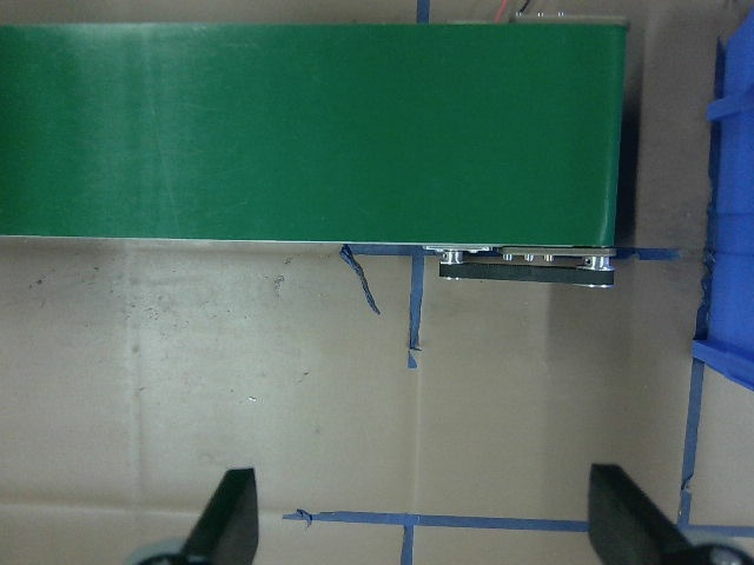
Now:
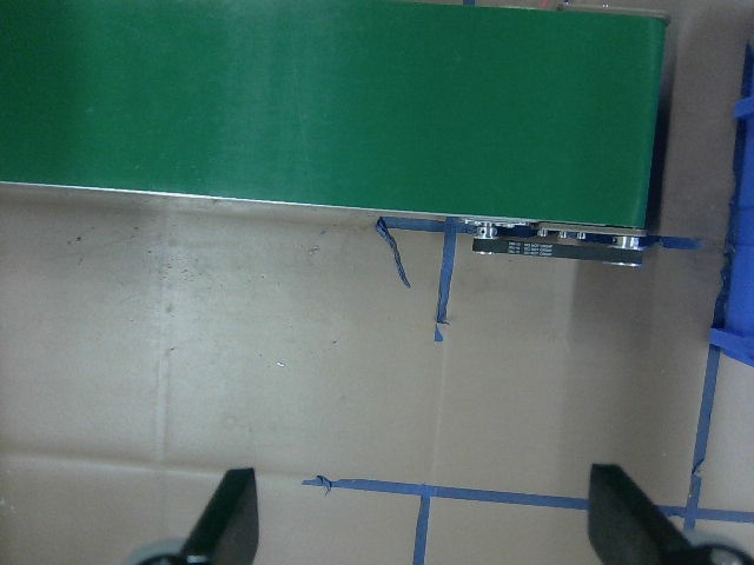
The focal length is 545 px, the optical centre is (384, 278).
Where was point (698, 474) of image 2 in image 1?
[687, 490]
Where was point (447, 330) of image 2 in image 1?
[420, 356]
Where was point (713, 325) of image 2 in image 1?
[695, 337]
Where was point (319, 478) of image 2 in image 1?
[299, 512]
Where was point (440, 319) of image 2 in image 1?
[412, 345]
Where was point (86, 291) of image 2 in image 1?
[51, 334]
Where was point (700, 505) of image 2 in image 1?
[691, 521]
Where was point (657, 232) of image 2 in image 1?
[633, 244]
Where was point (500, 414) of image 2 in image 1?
[480, 439]
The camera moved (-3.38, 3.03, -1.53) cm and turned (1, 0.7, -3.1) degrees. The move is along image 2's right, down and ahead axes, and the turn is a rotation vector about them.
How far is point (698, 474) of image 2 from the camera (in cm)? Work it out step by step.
Same point in image 1: (687, 490)
Lens distortion: small
With the camera's turn undone = (687, 490) rotated by (-1, -0.7, 3.1) degrees = (668, 516)
Parallax in y = 516 - 474 = 42 px
Pixels from centre = 516 - 278 = 238 px
Depth = (focal length * move down - pixels from centre * move ahead) / parallax = (545 * 3.03 - 238 * (-1.53)) / 42 = (1651.35 - (-364.14)) / 42 = 2015.49 / 42 = 48.0 cm
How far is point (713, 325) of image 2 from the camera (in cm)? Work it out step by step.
Same point in image 1: (695, 337)
Lens distortion: small
With the camera's turn undone = (695, 337) rotated by (-1, -0.7, 3.1) degrees = (683, 363)
Parallax in y = 363 - 325 = 38 px
Pixels from centre = 363 - 278 = 85 px
Depth = (focal length * move down - pixels from centre * move ahead) / parallax = (545 * 3.03 - 85 * (-1.53)) / 38 = (1651.35 - (-130.05)) / 38 = 1781.4 / 38 = 46.9 cm
